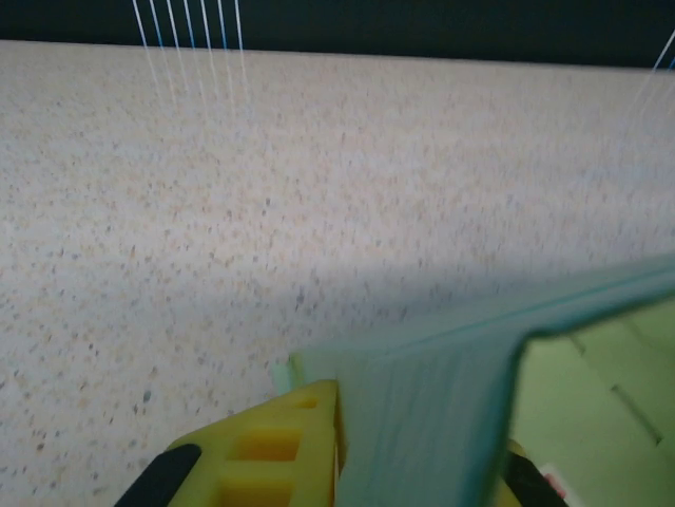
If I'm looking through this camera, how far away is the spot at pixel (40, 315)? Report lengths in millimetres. 205 millimetres
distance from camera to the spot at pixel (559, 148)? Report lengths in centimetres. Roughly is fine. 34 centimetres
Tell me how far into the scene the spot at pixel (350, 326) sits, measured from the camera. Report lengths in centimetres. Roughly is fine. 21 centimetres
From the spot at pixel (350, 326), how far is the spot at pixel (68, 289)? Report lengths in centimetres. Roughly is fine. 15 centimetres
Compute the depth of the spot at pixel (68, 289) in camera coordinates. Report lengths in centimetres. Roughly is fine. 22 centimetres
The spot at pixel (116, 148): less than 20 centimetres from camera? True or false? false
